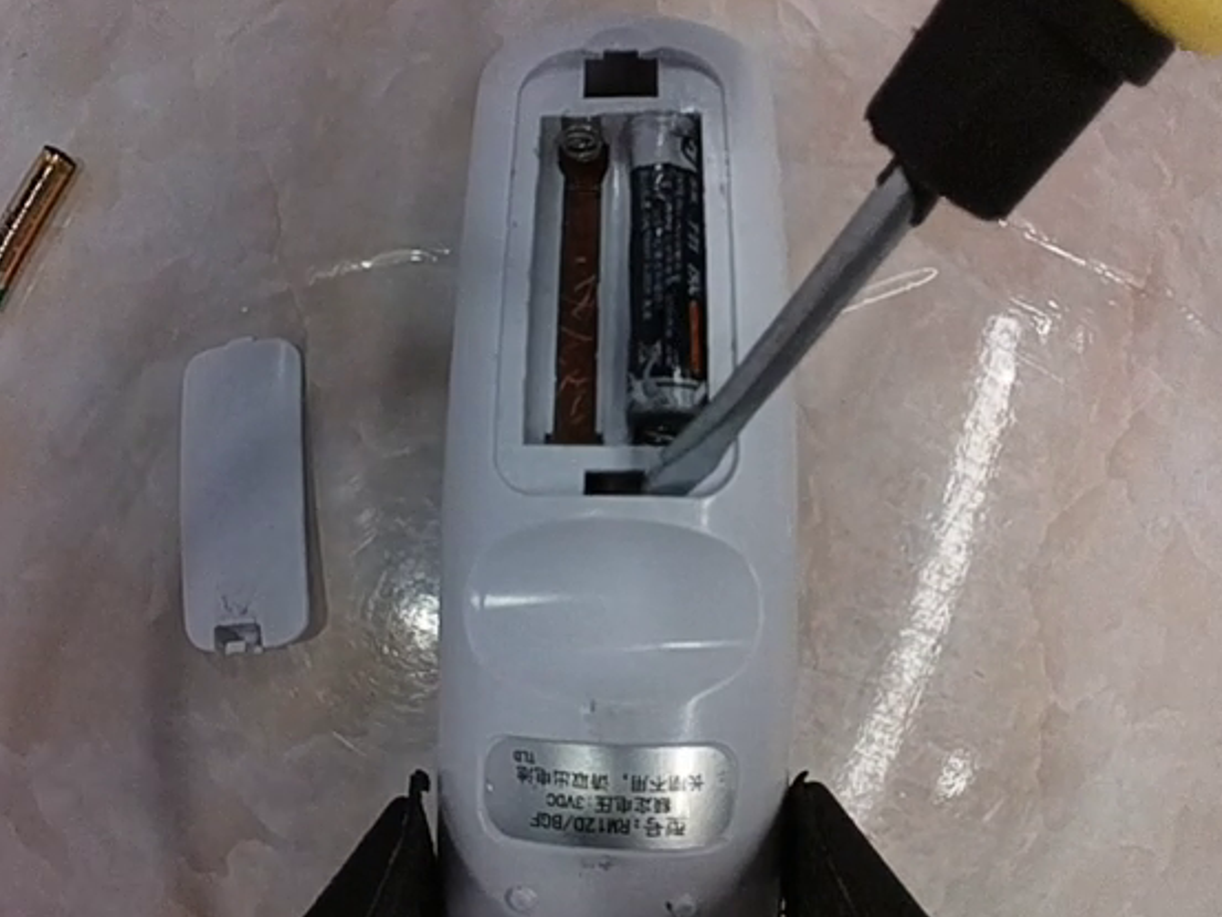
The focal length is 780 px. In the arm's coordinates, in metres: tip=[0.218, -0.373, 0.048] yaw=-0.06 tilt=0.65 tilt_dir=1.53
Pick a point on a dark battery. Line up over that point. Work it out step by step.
Dark battery: pixel (666, 264)
Going straight down, the gripper lands at: (604, 827)
Gap right in the picture: about 0.010 m
Gap up in the picture: about 0.070 m
Picture right, in the arm's axes = (cos(yaw), sin(yaw)) = (cos(-0.06), sin(-0.06)) = (0.998, -0.060)
Picture up, in the arm's axes = (-sin(yaw), cos(yaw)) = (0.060, 0.998)
Move = gap right * picture right + gap up * picture up = 0.010 * (0.998, -0.060) + 0.070 * (0.060, 0.998) = (0.014, 0.069) m
Target = tip + move = (0.218, -0.373) + (0.014, 0.069) = (0.232, -0.304) m
Distance to move = sqrt(0.014^2 + 0.069^2) = 0.070 m
Lined up before the move (within 0.02 m)? 0.070 >= 0.02, so no
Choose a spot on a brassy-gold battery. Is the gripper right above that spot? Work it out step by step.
Brassy-gold battery: pixel (20, 226)
Going straight down, the gripper lands at: (604, 827)
Gap right in the picture: about -0.139 m
Gap up in the picture: about 0.115 m
Picture right, in the arm's axes = (cos(yaw), sin(yaw)) = (cos(-0.06), sin(-0.06)) = (0.998, -0.060)
Picture up, in the arm's axes = (-sin(yaw), cos(yaw)) = (0.060, 0.998)
Move = gap right * picture right + gap up * picture up = -0.139 * (0.998, -0.060) + 0.115 * (0.060, 0.998) = (-0.132, 0.123) m
Target = tip + move = (0.218, -0.373) + (-0.132, 0.123) = (0.086, -0.250) m
Distance to move = sqrt((-0.132)^2 + 0.123^2) = 0.180 m
Lined up (within 0.02 m)? 0.180 >= 0.02, so no
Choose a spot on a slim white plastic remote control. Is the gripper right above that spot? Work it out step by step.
Slim white plastic remote control: pixel (615, 639)
Going straight down, the gripper lands at: (604, 827)
Gap right in the picture: about 0.002 m
Gap up in the picture: about 0.026 m
Picture right, in the arm's axes = (cos(yaw), sin(yaw)) = (cos(-0.06), sin(-0.06)) = (0.998, -0.060)
Picture up, in the arm's axes = (-sin(yaw), cos(yaw)) = (0.060, 0.998)
Move = gap right * picture right + gap up * picture up = 0.002 * (0.998, -0.060) + 0.026 * (0.060, 0.998) = (0.004, 0.026) m
Target = tip + move = (0.218, -0.373) + (0.004, 0.026) = (0.222, -0.347) m
Distance to move = sqrt(0.004^2 + 0.026^2) = 0.026 m
Lined up (within 0.02 m)? 0.026 >= 0.02, so no
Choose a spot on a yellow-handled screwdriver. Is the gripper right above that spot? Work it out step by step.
Yellow-handled screwdriver: pixel (1002, 76)
Going straight down, the gripper lands at: (604, 827)
Gap right in the picture: about 0.026 m
Gap up in the picture: about 0.060 m
Picture right, in the arm's axes = (cos(yaw), sin(yaw)) = (cos(-0.06), sin(-0.06)) = (0.998, -0.060)
Picture up, in the arm's axes = (-sin(yaw), cos(yaw)) = (0.060, 0.998)
Move = gap right * picture right + gap up * picture up = 0.026 * (0.998, -0.060) + 0.060 * (0.060, 0.998) = (0.030, 0.058) m
Target = tip + move = (0.218, -0.373) + (0.030, 0.058) = (0.248, -0.315) m
Distance to move = sqrt(0.030^2 + 0.058^2) = 0.065 m
Lined up (within 0.02 m)? 0.065 >= 0.02, so no
